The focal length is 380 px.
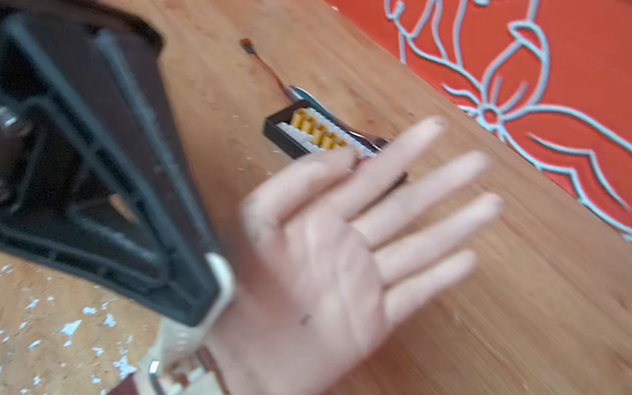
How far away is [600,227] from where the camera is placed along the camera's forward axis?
0.48 m

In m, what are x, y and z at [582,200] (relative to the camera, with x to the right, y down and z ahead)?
(0.325, 0.004, 0.528)

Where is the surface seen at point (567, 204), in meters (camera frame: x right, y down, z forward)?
(0.286, 0.008, 0.490)

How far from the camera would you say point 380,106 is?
20.54 inches

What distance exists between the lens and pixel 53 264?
10.3 cm

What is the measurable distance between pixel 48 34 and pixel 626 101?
0.57m

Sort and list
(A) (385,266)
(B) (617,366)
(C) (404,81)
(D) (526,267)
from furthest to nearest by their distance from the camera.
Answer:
(C) (404,81)
(D) (526,267)
(B) (617,366)
(A) (385,266)

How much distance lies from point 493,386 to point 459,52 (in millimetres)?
447

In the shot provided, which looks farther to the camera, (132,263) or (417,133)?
(417,133)

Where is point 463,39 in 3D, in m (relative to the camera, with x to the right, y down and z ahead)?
(0.205, -0.210, 0.588)

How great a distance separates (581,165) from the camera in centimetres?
52.2

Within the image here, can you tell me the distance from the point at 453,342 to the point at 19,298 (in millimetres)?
315

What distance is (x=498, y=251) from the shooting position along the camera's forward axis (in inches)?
15.68

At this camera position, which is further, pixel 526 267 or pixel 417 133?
pixel 526 267

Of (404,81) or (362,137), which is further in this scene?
(404,81)

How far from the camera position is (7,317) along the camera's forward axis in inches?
8.61

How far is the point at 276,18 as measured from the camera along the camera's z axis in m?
0.62

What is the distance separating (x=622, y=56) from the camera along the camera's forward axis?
47.5 centimetres

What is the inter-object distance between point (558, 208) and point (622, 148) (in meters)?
0.10

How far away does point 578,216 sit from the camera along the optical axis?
1.571 feet

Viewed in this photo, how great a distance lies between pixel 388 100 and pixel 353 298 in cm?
40.4

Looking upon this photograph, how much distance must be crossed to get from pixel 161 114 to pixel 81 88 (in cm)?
2.1

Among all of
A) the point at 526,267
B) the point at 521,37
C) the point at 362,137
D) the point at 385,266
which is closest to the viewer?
the point at 385,266
